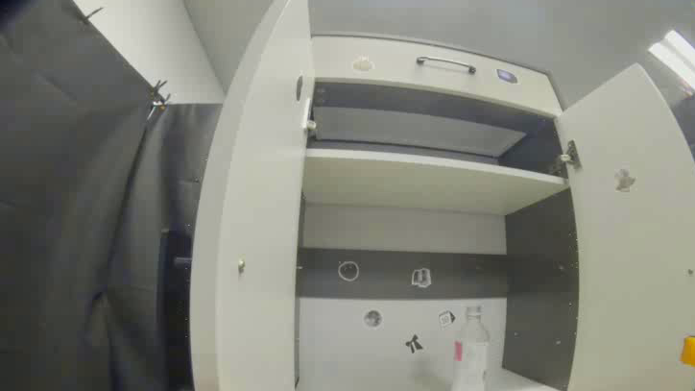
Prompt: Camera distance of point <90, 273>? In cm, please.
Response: 65.8 cm

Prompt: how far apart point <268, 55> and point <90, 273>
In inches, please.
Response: 36.3 in

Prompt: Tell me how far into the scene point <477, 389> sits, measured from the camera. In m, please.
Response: 0.384 m

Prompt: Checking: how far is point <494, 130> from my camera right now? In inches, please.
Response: 24.7 in

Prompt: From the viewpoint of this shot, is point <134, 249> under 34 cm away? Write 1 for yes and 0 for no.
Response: 0

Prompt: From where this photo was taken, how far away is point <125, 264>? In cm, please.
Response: 76.6 cm

